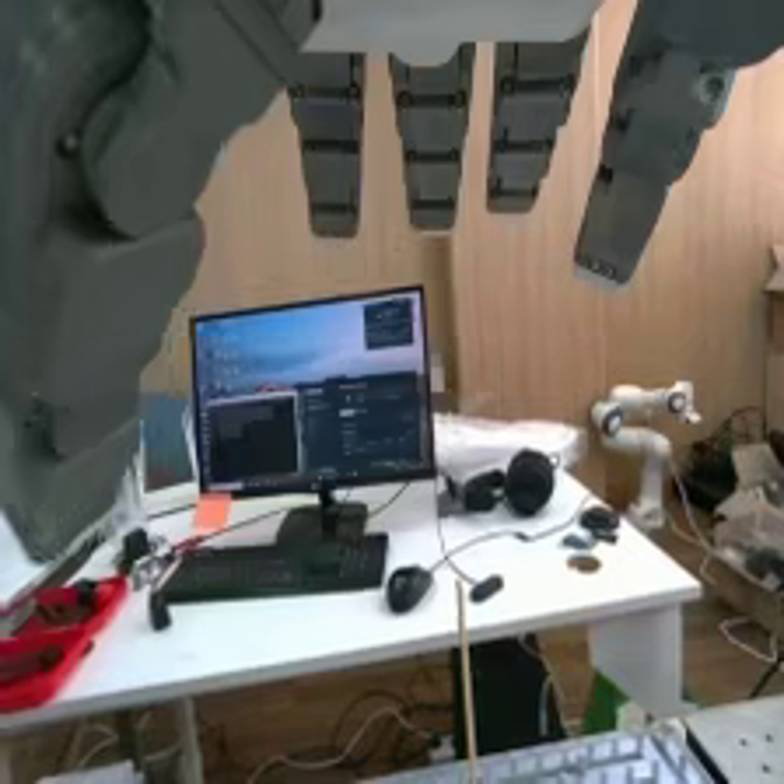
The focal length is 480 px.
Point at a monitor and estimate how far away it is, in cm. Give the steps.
Location: (323, 397)
Edge pixels: (199, 425), (429, 407)
Size in the image = √((429 - 199)² + (425 - 407)²) = 231 px
Real size ≈ 53.3 cm
Distance from the camera = focal length × real size / size in the image = 480 × 53.3 / 231 = 110.8 cm
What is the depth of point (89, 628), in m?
0.82
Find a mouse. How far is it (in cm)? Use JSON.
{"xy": [407, 586], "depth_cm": 80.8}
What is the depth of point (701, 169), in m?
2.66
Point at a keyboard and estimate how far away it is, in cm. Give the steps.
Location: (323, 568)
Edge pixels: (168, 579), (381, 562)
Size in the image = √((381 - 168)² + (579 - 562)²) = 214 px
Real size ≈ 43.0 cm
Distance from the camera = focal length × real size / size in the image = 480 × 43.0 / 214 = 96.4 cm
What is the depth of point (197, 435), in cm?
111.2
